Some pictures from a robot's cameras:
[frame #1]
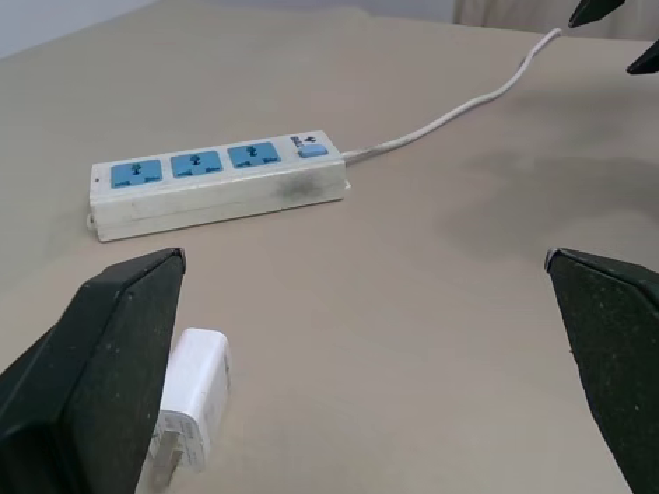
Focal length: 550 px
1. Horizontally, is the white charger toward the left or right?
Left.
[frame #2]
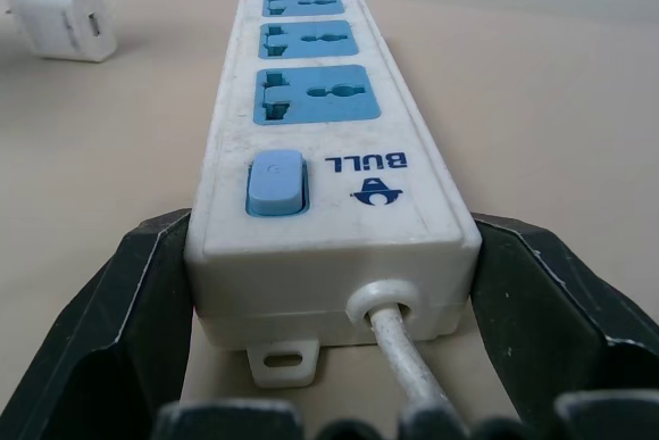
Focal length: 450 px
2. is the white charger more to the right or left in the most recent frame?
Left.
